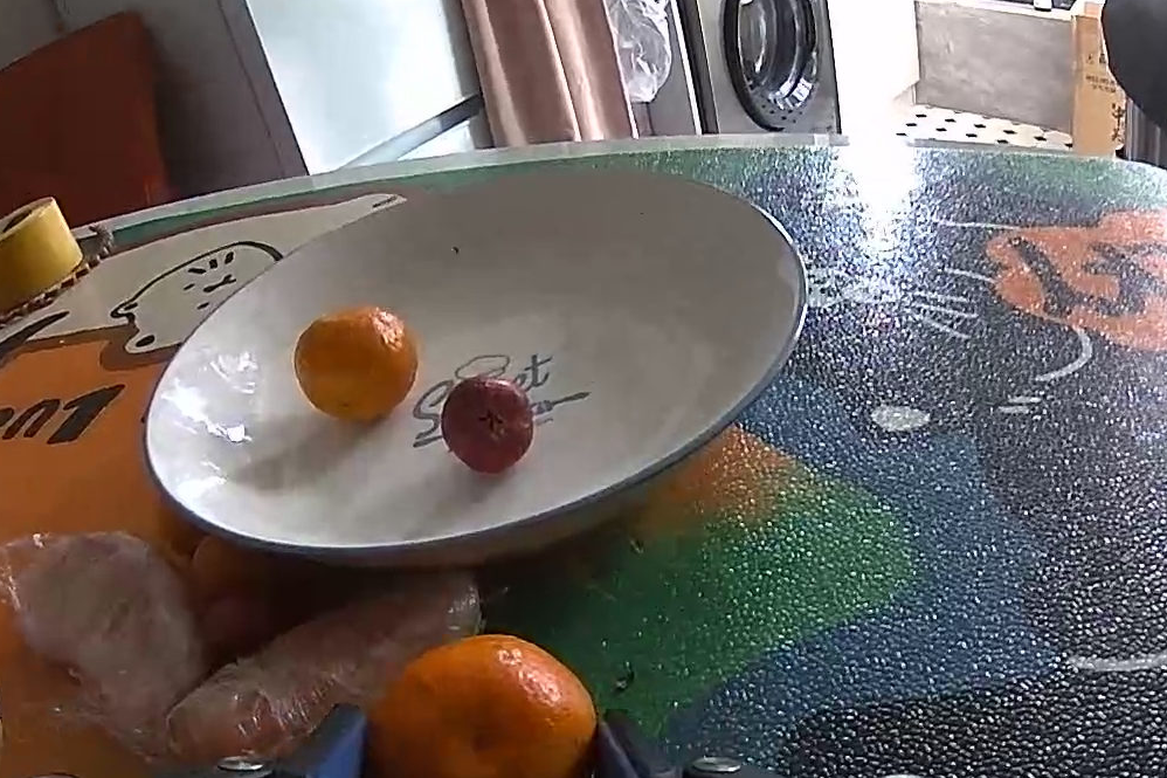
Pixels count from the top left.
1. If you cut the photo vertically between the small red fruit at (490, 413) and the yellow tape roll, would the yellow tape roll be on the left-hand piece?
yes
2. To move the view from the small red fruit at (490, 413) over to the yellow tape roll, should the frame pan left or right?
left
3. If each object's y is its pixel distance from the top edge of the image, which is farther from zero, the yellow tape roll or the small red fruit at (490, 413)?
the small red fruit
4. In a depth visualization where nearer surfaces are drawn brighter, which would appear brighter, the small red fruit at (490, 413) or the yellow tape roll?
the small red fruit
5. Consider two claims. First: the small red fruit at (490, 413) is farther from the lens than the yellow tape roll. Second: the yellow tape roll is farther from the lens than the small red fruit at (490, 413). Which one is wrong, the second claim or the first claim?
the first claim
